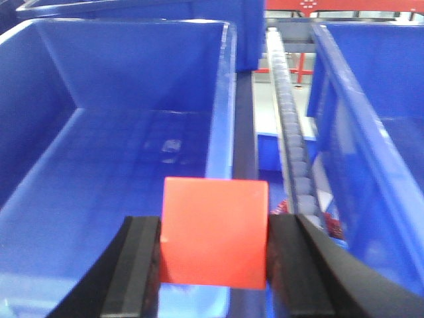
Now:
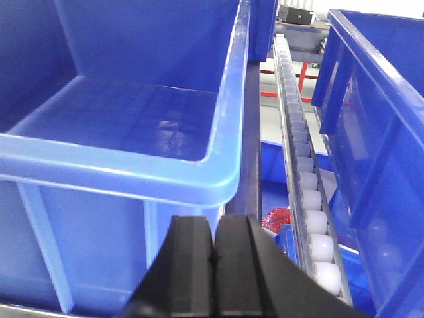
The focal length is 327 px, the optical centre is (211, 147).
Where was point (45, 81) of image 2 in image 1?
[47, 123]
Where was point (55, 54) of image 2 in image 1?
[53, 94]
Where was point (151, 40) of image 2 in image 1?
[143, 71]
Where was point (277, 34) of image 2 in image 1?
[270, 28]
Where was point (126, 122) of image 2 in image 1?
[129, 159]
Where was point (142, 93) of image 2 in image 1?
[140, 122]
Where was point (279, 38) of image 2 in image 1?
[272, 32]
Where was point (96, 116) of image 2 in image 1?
[100, 155]
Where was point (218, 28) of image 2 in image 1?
[207, 53]
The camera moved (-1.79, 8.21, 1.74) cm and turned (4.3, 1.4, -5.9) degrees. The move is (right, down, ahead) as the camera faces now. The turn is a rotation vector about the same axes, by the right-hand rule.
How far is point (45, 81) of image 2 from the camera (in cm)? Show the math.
Same point in image 1: (47, 123)
Lens distortion: small
Without the rotation = (47, 123) rotated by (-4.3, -1.4, 5.9) degrees = (40, 130)
Shift in y = 130 - 81 = 49 px
Pixels from centre = 130 - 147 = -17 px
Depth = (focal length × move down - pixels from centre × move ahead) / shift = (327 × 8.21 - (-17) × 1.74) / 49 = (2684.67 - (-29.58)) / 49 = 2714.25 / 49 = 55.4 cm
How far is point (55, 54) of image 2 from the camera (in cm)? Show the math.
Same point in image 1: (53, 94)
Lens distortion: small
Without the rotation = (53, 94) rotated by (-4.3, -1.4, 5.9) degrees = (50, 102)
Shift in y = 102 - 54 = 48 px
Pixels from centre = 102 - 147 = -45 px
Depth = (focal length × move down - pixels from centre × move ahead) / shift = (327 × 8.21 - (-45) × 1.74) / 48 = (2684.67 - (-78.3)) / 48 = 2762.97 / 48 = 57.6 cm
